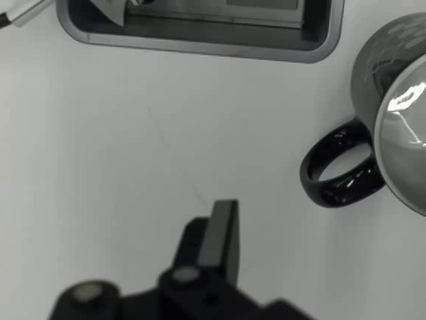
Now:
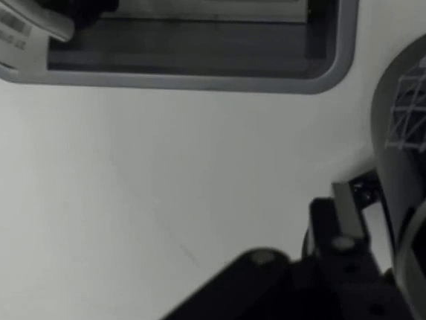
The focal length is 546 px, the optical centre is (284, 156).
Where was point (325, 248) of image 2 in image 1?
on the gripper
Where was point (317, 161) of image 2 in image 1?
[313, 126]
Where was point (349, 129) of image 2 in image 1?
[338, 100]
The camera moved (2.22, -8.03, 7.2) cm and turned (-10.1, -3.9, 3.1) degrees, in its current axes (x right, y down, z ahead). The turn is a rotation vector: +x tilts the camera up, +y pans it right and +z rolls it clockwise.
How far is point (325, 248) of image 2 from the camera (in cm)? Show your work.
Match in image 1: it moves with the camera, so can't triangulate
Depth by eye ~ 12.7 cm
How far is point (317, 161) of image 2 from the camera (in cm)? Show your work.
Match in image 1: (313, 126)
Lens distortion: small
Without the rotation = (313, 126) rotated by (10.1, 3.9, -3.1) degrees = (347, 24)
Shift in y = 24 - 161 = -137 px
Pixels from centre = 24 - 156 = -132 px
Depth = (focal length * move down - pixels from centre * move ahead) / shift = (546 * (-8.03) - (-132) * 7.2) / (-137) = (-4384.38 - (-950.4)) / (-137) = -3433.98 / (-137) = 25.1 cm
